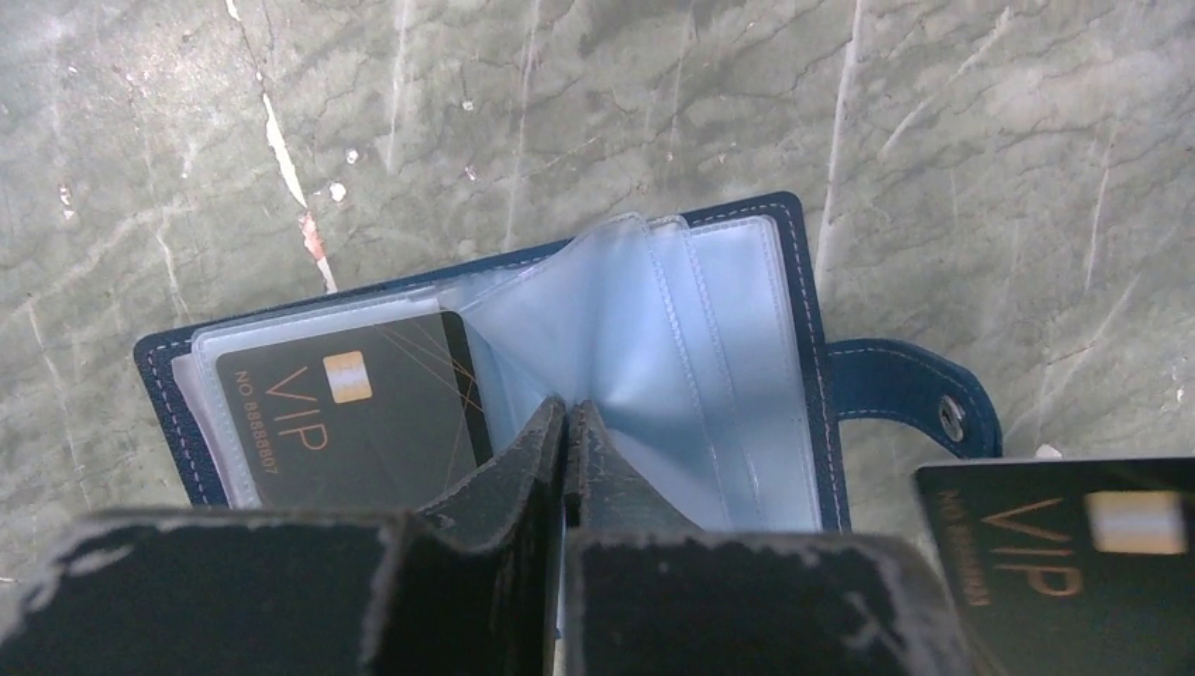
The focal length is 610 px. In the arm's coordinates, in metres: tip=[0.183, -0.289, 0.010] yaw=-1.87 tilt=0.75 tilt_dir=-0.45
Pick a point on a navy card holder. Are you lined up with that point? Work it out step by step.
Navy card holder: pixel (648, 320)
Where the gripper would land, going straight down: (568, 407)
Error right in the image ≈ 0.018 m
Error up in the image ≈ 0.023 m
Image right, in the arm's axes = (cos(yaw), sin(yaw)) = (cos(-1.87), sin(-1.87)) = (-0.295, -0.956)
Image up, in the arm's axes = (-sin(yaw), cos(yaw)) = (0.956, -0.295)
Move = error right * image right + error up * image up = 0.018 * (-0.295, -0.956) + 0.023 * (0.956, -0.295) = (0.017, -0.024) m
Goal = tip + move = (0.183, -0.289) + (0.017, -0.024) = (0.200, -0.313) m
Length of the move = sqrt(0.017^2 + (-0.024)^2) = 0.029 m
Lined up (within 0.02 m)? 0.029 >= 0.02, so no
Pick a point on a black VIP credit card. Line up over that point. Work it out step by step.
Black VIP credit card: pixel (354, 400)
Where the gripper would land, going straight down: (568, 407)
Error right in the image ≈ -0.050 m
Error up in the image ≈ 0.006 m
Image right, in the arm's axes = (cos(yaw), sin(yaw)) = (cos(-1.87), sin(-1.87)) = (-0.295, -0.956)
Image up, in the arm's axes = (-sin(yaw), cos(yaw)) = (0.956, -0.295)
Move = error right * image right + error up * image up = -0.050 * (-0.295, -0.956) + 0.006 * (0.956, -0.295) = (0.020, 0.046) m
Goal = tip + move = (0.183, -0.289) + (0.020, 0.046) = (0.203, -0.243) m
Length of the move = sqrt(0.020^2 + 0.046^2) = 0.050 m
Lined up already (within 0.02 m)? 0.050 >= 0.02, so no
